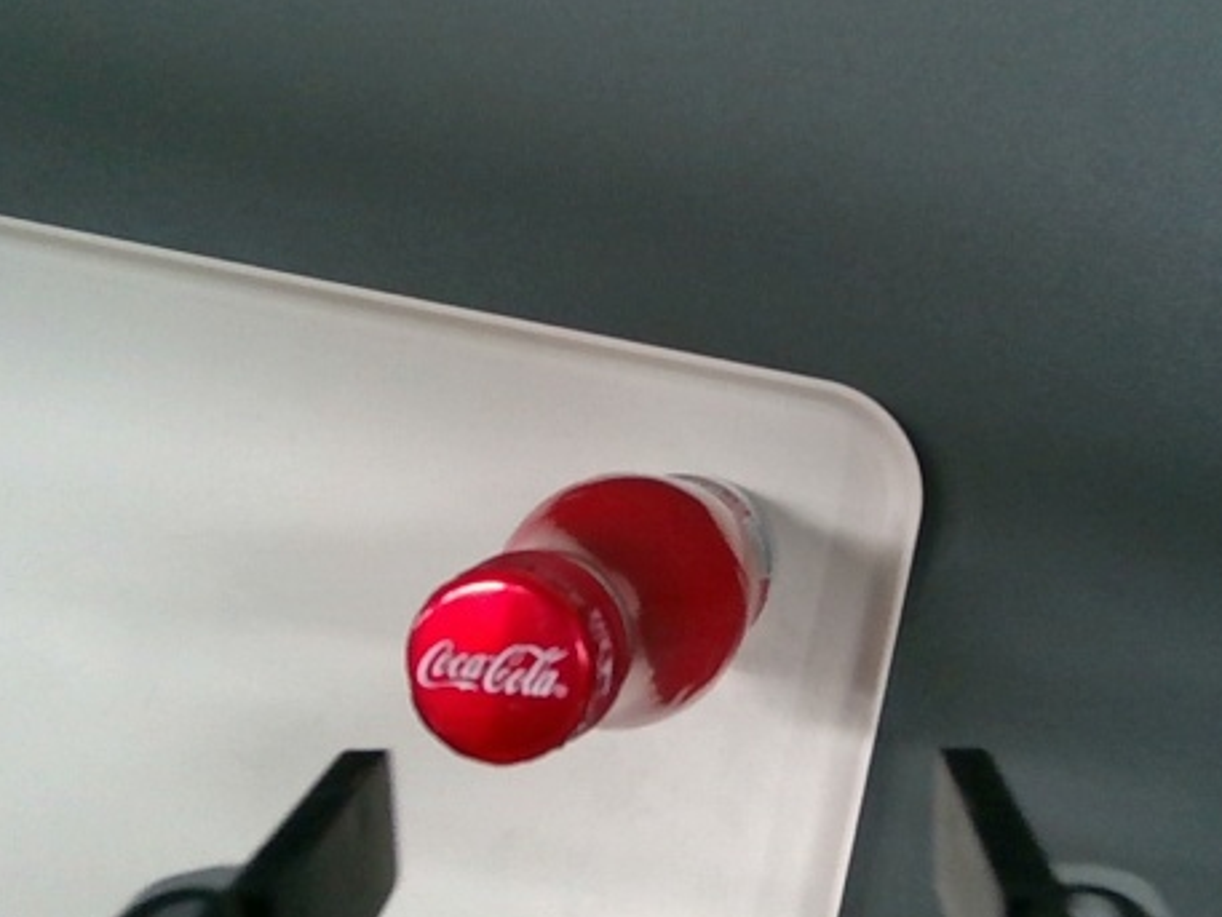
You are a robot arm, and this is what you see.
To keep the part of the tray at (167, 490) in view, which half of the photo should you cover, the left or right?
Right.
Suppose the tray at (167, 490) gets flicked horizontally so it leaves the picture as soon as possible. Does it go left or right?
Left.
